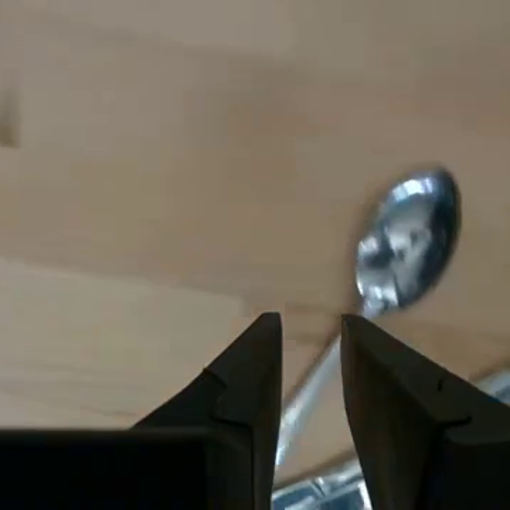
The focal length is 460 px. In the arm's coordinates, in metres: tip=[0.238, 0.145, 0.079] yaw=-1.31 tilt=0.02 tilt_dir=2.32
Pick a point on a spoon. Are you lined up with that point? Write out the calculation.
Spoon: pixel (408, 244)
Where the gripper would land: (301, 226)
Offset right in the image: about 0.043 m
Offset up in the image: about -0.006 m
Image right, in the arm's axes = (cos(yaw), sin(yaw)) = (cos(-1.31), sin(-1.31)) = (0.258, -0.966)
Image up, in the arm's axes = (-sin(yaw), cos(yaw)) = (0.966, 0.258)
Move = offset right * image right + offset up * image up = 0.043 * (0.258, -0.966) + (-0.006) * (0.966, 0.258) = (0.005, -0.043) m
Target = tip + move = (0.238, 0.145) + (0.005, -0.043) = (0.243, 0.102) m
Length of the move = sqrt(0.005^2 + (-0.043)^2) = 0.043 m
Lined up (within 0.02 m)? 0.043 >= 0.02, so no
